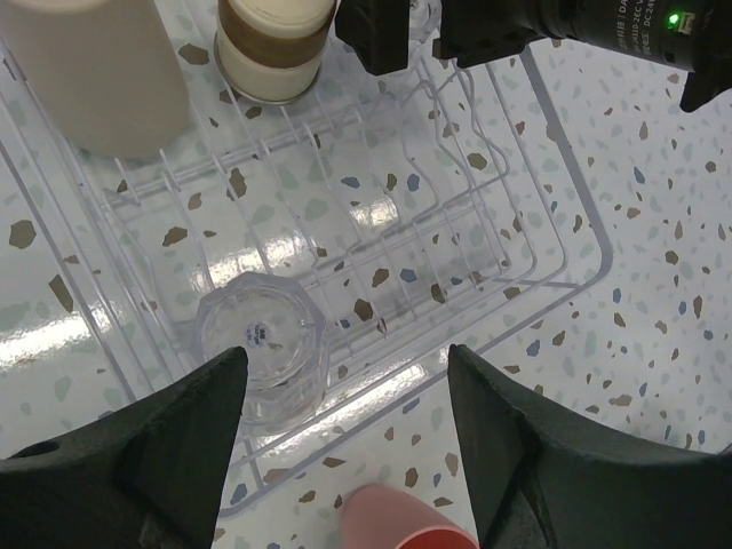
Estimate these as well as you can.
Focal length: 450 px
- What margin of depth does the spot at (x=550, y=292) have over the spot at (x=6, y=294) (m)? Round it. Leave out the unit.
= 0.15
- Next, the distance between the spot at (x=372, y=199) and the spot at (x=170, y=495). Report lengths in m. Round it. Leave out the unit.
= 0.31
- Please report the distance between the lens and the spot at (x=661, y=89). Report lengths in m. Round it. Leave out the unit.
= 0.51
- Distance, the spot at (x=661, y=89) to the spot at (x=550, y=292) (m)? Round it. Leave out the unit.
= 0.29
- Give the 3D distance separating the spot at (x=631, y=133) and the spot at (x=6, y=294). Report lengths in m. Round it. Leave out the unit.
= 0.59
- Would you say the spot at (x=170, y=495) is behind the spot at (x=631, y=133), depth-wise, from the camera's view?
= no
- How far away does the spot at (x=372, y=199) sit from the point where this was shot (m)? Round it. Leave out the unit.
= 0.38
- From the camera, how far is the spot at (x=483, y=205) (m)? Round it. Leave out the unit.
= 0.41
